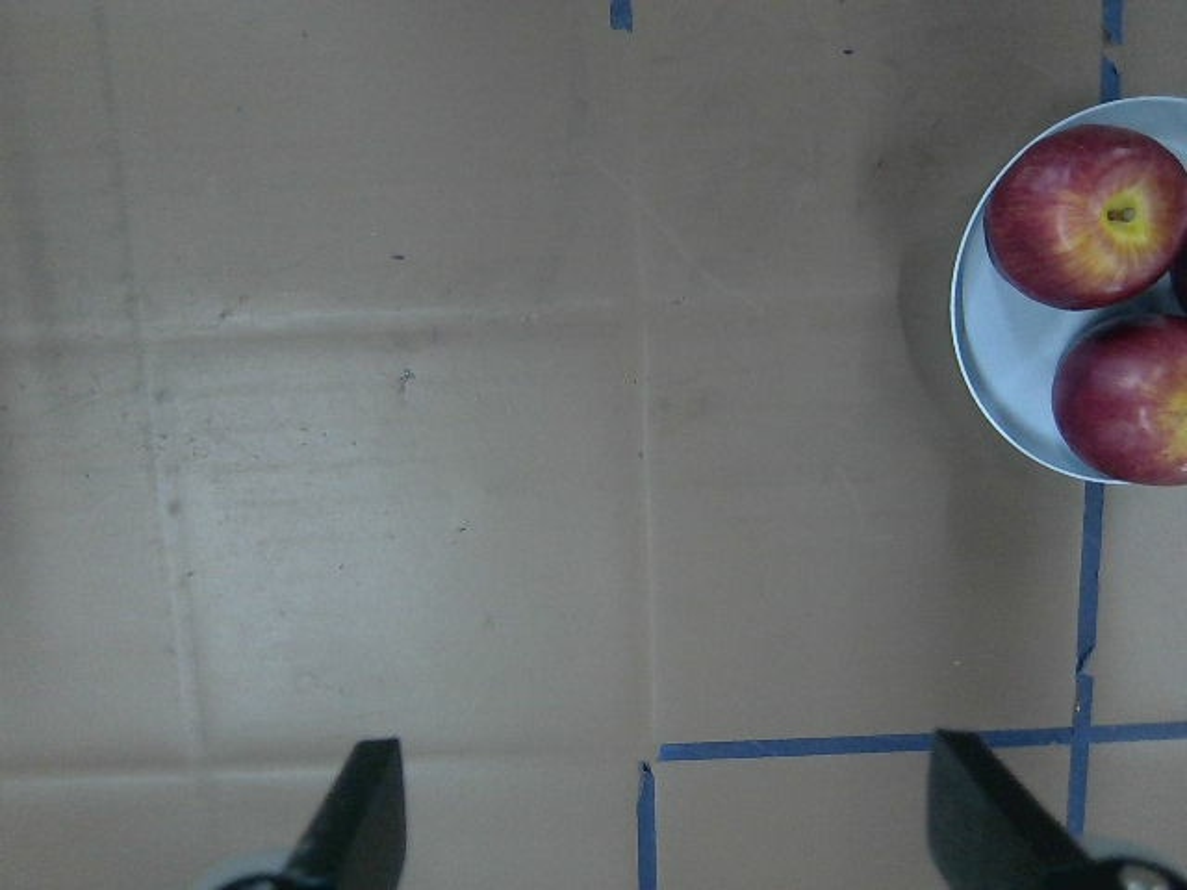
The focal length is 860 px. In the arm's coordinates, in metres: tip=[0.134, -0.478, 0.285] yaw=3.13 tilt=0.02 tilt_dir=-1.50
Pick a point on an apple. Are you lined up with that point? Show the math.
Apple: at (1085, 214)
Where the gripper would land: (623, 509)
Gap right in the picture ≈ 0.190 m
Gap up in the picture ≈ 0.132 m
Picture right, in the arm's axes = (cos(yaw), sin(yaw)) = (cos(3.13), sin(3.13)) = (-1.000, 0.012)
Picture up, in the arm's axes = (-sin(yaw), cos(yaw)) = (-0.012, -1.000)
Move = gap right · picture right + gap up · picture up = 0.190 · (-1.000, 0.012) + 0.132 · (-0.012, -1.000) = (-0.192, -0.130) m
Goal = tip + move = (0.134, -0.478) + (-0.192, -0.130) = (-0.058, -0.608) m
Length of the move = √((-0.192)² + (-0.130)²) = 0.232 m
Lined up (within 0.02 m)? 0.232 ≥ 0.02, so no
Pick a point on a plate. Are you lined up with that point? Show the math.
Plate: at (1011, 338)
Where the gripper would land: (623, 509)
Gap right in the picture ≈ 0.193 m
Gap up in the picture ≈ 0.083 m
Picture right, in the arm's axes = (cos(yaw), sin(yaw)) = (cos(3.13), sin(3.13)) = (-1.000, 0.012)
Picture up, in the arm's axes = (-sin(yaw), cos(yaw)) = (-0.012, -1.000)
Move = gap right · picture right + gap up · picture up = 0.193 · (-1.000, 0.012) + 0.083 · (-0.012, -1.000) = (-0.194, -0.081) m
Goal = tip + move = (0.134, -0.478) + (-0.194, -0.081) = (-0.060, -0.559) m
Length of the move = √((-0.194)² + (-0.081)²) = 0.210 m
Lined up (within 0.02 m)? 0.210 ≥ 0.02, so no
